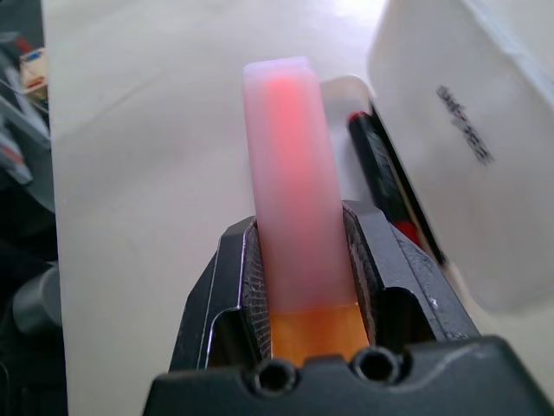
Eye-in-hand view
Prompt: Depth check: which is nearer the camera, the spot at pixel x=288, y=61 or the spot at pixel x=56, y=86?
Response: The spot at pixel x=288, y=61.

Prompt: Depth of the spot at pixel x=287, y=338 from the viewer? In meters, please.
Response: 0.085 m.

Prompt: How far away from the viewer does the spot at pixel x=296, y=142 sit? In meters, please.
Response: 0.097 m.

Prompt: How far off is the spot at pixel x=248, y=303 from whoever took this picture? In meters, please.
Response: 0.068 m.

